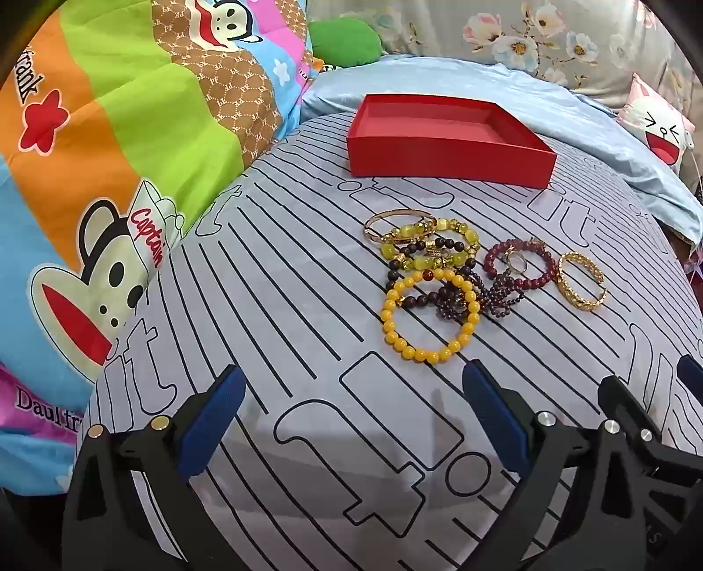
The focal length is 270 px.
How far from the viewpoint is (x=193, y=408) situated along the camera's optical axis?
7.6 centimetres

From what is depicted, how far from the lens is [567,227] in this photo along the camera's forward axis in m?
0.209

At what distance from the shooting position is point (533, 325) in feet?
0.511

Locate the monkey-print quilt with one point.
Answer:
(101,145)

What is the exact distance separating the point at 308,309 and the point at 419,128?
0.362m

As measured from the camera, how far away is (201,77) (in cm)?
25.3

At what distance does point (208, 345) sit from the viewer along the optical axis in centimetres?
17.3

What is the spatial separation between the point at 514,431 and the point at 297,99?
0.618 m

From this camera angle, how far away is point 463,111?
38.0 cm

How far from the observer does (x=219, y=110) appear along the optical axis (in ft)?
0.997

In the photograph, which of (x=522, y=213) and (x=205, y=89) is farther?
(x=205, y=89)

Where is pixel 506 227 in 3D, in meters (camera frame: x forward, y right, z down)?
(0.216, 0.143, -0.054)

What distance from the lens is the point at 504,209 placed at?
23.0cm

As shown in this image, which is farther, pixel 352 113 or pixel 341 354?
pixel 352 113

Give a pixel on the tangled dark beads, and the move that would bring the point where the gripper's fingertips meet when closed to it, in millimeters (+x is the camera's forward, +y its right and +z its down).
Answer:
(457, 299), offset (37, 70, -26)

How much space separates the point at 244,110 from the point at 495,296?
41.0cm

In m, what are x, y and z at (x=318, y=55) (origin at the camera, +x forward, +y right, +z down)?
(0.728, -0.121, -0.855)

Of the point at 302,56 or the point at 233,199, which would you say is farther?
the point at 302,56

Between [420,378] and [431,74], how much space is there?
837mm

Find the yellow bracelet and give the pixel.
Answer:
(429, 314)
